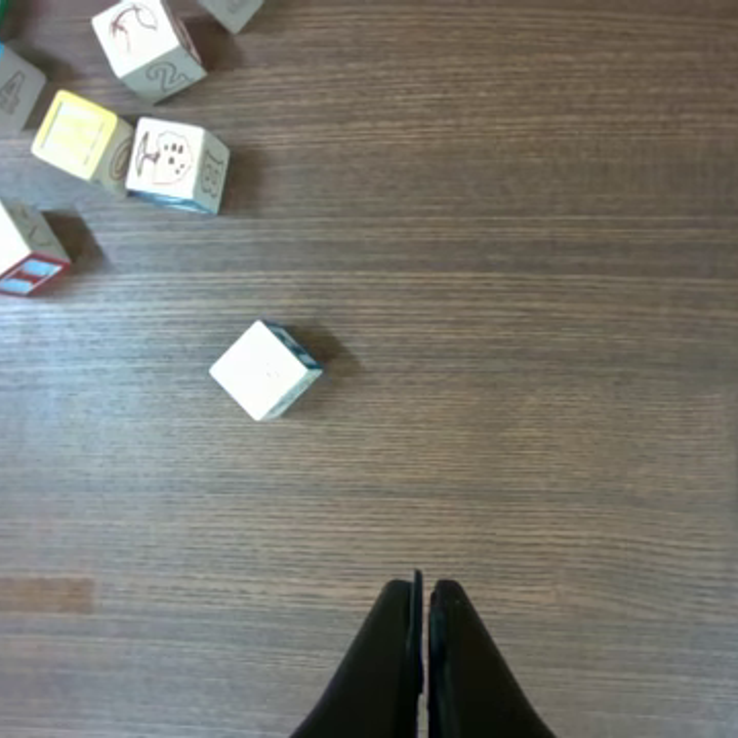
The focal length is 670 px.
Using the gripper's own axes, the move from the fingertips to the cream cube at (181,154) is 10.1 cm left, 3.8 cm up and 21.1 cm forward.
